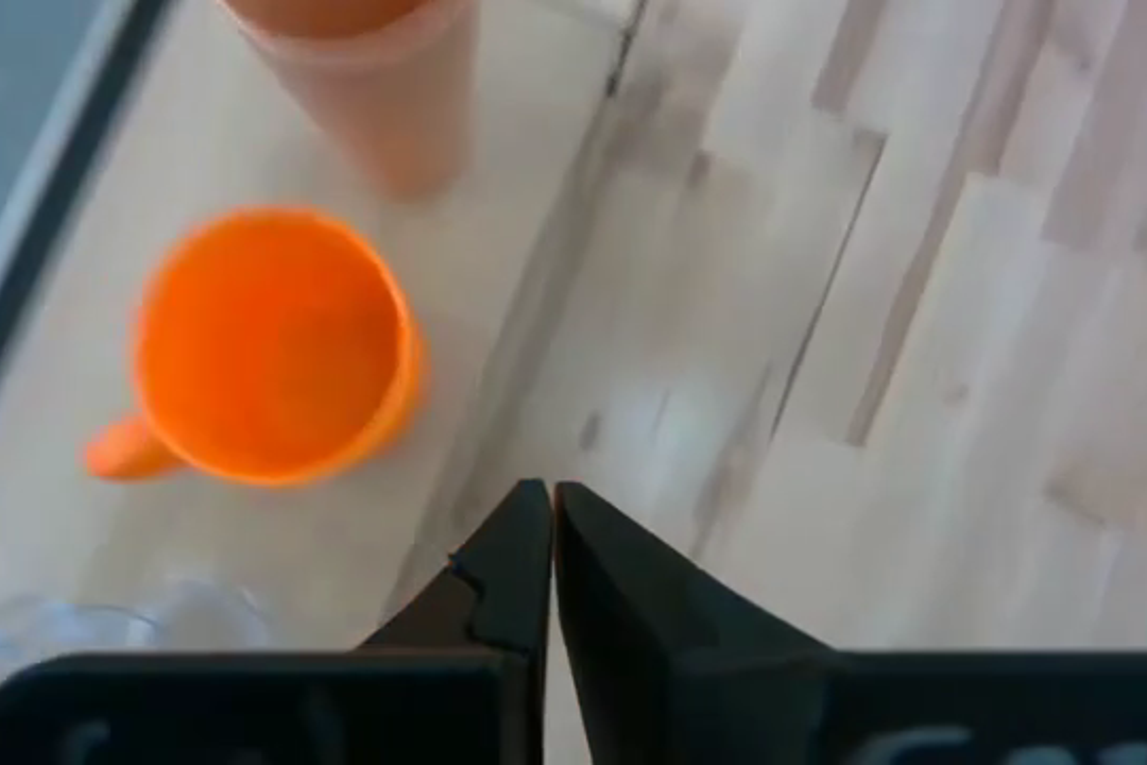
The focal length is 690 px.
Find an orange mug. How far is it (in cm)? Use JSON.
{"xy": [277, 343], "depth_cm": 28.1}
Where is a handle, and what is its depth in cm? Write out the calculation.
Location: (130, 455)
Edge pixels: (103, 430), (145, 477)
Span in pixels = √((145 − 103)² + (477 − 430)²) = 63 px
True span ≈ 2.0 cm
Distance = focal length × true span ÷ span in pixels = 690 × 2.0 ÷ 63 = 21.9 cm
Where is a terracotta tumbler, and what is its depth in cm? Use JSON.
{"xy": [366, 56], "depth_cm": 17.6}
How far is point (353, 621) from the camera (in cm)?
29.0
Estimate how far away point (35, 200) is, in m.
0.332
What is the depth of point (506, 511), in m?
0.091
